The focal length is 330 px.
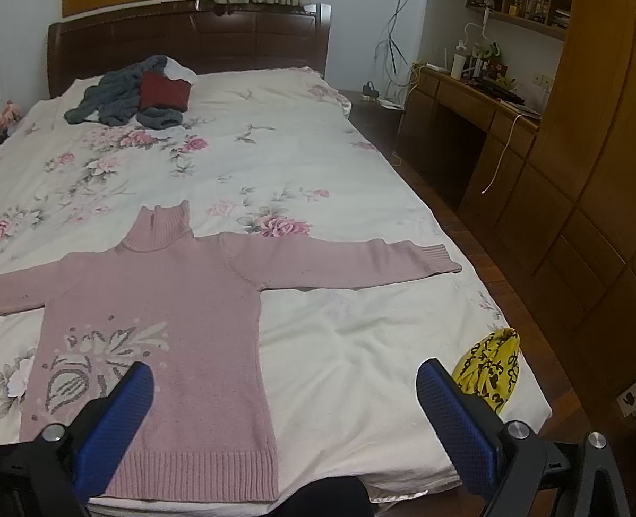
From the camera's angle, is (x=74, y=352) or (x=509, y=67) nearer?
(x=74, y=352)

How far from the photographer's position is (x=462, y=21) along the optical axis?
180.7cm

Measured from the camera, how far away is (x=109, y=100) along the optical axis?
1142 mm

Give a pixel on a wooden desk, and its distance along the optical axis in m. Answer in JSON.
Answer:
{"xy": [471, 94], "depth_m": 1.663}

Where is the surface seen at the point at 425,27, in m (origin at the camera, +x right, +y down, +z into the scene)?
(0.858, -1.732, 1.899)

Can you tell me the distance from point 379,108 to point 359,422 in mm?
1951

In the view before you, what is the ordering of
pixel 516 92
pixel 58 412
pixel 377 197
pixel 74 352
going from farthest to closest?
pixel 516 92, pixel 377 197, pixel 74 352, pixel 58 412

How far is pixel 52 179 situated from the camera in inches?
31.56

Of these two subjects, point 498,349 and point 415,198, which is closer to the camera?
point 498,349

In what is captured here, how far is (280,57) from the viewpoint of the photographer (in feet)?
5.676

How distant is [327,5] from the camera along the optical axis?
1629 millimetres

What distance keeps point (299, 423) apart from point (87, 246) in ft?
2.056

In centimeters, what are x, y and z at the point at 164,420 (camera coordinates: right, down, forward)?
(-22.1, 23.8, 39.6)

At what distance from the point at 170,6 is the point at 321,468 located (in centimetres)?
219.5

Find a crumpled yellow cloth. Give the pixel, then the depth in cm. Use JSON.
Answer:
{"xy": [489, 367], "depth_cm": 48.0}

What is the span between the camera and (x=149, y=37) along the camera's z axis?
1.405m

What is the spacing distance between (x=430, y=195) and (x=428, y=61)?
3.527ft

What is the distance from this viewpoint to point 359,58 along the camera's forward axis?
6.479 ft

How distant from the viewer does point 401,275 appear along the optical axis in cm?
68.4
